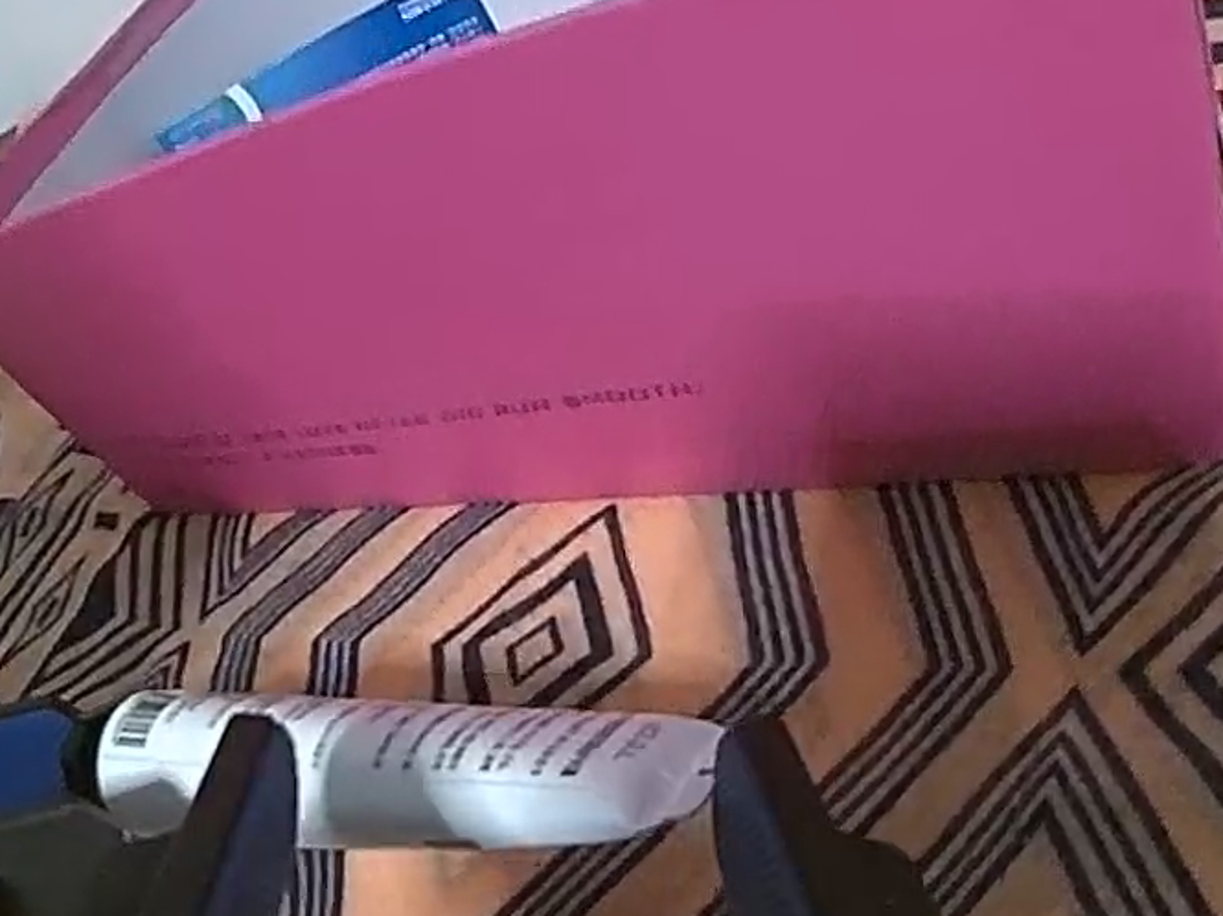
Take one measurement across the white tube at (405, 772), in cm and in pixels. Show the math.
Real span ≈ 1.9 cm
Edge pixels: (402, 847), (409, 702)
Span in pixels = sqrt((409 - 402)^2 + (847 - 702)^2) = 145 px
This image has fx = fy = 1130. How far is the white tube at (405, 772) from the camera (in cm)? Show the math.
Distance from the camera = focal length * real span / span in pixels = 1130 * 1.9 / 145 = 14.8 cm
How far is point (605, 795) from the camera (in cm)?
13.0
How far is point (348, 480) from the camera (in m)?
0.268
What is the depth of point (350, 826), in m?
0.140
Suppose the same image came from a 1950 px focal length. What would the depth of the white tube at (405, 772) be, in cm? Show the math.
Distance from the camera = focal length * real span / span in pixels = 1950 * 1.9 / 145 = 25.6 cm
